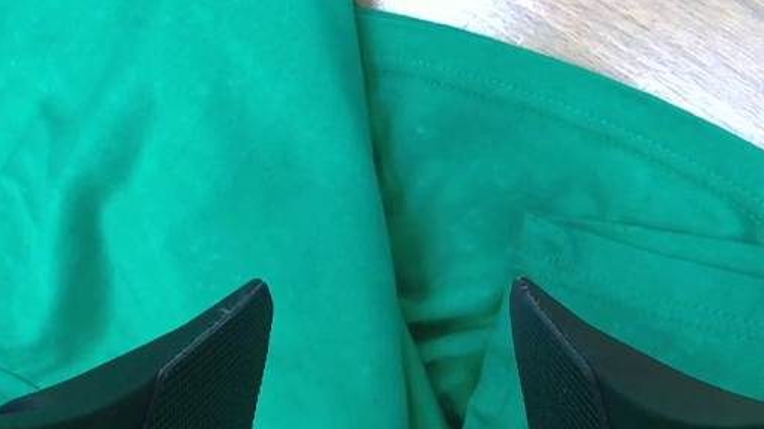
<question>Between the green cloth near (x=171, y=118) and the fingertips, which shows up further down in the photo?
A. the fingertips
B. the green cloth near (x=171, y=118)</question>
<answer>A</answer>
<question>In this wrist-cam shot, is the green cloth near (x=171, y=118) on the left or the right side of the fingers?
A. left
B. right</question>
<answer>A</answer>
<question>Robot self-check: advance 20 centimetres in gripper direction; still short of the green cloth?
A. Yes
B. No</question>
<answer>B</answer>
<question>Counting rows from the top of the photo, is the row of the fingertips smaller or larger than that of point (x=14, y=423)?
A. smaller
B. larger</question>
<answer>A</answer>
